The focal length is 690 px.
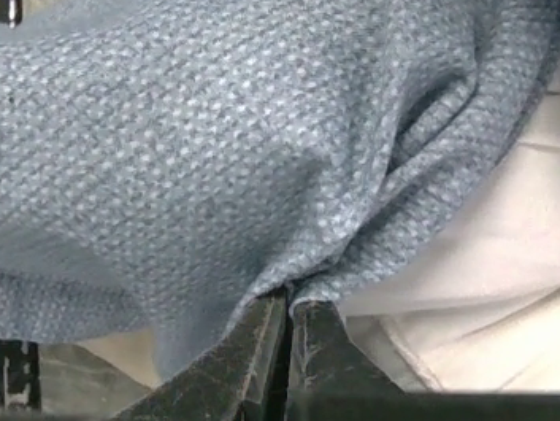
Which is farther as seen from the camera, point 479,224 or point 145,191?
point 479,224

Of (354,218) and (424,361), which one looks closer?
(354,218)

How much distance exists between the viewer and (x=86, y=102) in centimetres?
13.1

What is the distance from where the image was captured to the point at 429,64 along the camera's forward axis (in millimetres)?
134

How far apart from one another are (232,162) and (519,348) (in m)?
0.094

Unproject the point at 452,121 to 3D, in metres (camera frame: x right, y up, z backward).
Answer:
(0.036, 0.018, -0.140)

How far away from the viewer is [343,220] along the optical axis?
0.132m

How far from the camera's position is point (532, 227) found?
15.8 centimetres

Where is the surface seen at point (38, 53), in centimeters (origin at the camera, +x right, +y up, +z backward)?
(-4.6, 3.0, -13.4)

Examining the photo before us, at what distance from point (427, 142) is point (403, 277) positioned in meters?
0.036

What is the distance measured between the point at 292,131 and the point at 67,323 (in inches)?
3.42

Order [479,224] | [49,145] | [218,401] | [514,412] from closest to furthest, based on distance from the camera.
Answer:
[514,412], [218,401], [49,145], [479,224]

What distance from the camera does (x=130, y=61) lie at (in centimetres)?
13.2

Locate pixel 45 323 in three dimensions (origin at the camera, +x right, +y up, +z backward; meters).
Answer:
(-0.059, -0.029, -0.178)

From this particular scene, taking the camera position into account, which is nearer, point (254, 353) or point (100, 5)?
point (254, 353)

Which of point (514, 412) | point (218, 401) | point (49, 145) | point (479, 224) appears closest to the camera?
point (514, 412)

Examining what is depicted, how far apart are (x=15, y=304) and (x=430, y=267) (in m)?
0.102

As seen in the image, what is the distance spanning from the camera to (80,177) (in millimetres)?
132

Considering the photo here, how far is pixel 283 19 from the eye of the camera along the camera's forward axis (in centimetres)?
13.3

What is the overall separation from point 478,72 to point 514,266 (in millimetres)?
48

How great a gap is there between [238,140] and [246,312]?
3.1 cm

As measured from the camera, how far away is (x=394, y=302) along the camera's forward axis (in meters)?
0.164

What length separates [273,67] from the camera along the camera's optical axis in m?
0.130
